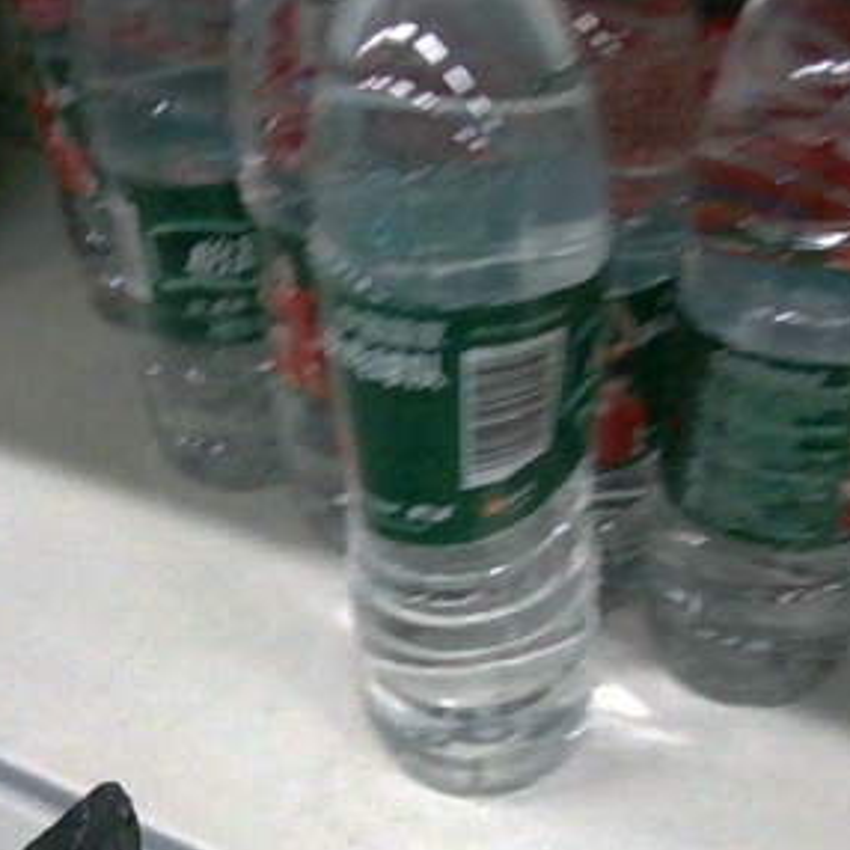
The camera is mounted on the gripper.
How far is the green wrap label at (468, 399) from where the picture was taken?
8.9 inches or so.
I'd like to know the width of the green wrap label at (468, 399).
roughly 2.1 inches
